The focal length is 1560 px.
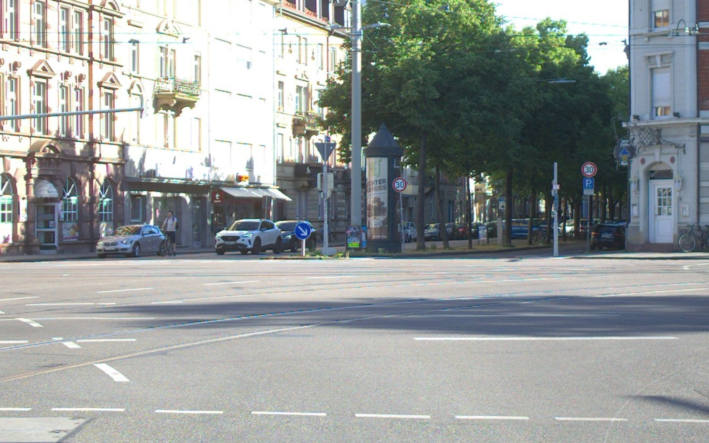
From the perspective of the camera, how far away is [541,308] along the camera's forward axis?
21.8 metres

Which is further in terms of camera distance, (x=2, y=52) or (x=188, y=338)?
(x=2, y=52)

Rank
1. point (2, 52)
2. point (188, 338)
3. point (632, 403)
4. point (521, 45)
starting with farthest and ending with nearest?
point (521, 45)
point (2, 52)
point (188, 338)
point (632, 403)

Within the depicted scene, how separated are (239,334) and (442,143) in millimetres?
56711

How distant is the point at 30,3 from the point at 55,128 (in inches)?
226

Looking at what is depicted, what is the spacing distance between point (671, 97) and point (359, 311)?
40184mm

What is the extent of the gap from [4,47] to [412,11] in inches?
692

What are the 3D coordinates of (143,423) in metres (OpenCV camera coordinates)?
(-1.40, 1.34, 10.35)

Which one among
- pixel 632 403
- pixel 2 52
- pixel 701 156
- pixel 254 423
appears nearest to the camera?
pixel 254 423

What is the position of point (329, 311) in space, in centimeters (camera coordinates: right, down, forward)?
(-34, 121, 2115)

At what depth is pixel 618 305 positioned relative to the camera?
882 inches

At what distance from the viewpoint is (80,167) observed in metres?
71.2

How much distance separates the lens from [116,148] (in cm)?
7431

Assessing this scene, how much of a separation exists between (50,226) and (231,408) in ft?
196

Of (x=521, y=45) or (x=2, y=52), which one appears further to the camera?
(x=521, y=45)

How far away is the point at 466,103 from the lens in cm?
7178

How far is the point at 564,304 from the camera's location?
2264 centimetres

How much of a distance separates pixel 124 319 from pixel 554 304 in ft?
21.5

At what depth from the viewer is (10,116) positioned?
191 feet

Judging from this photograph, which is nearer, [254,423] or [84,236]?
[254,423]

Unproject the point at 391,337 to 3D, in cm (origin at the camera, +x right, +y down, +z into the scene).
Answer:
(42, 127, 1718)

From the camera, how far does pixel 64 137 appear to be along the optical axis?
68960 millimetres

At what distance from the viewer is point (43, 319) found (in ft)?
64.1
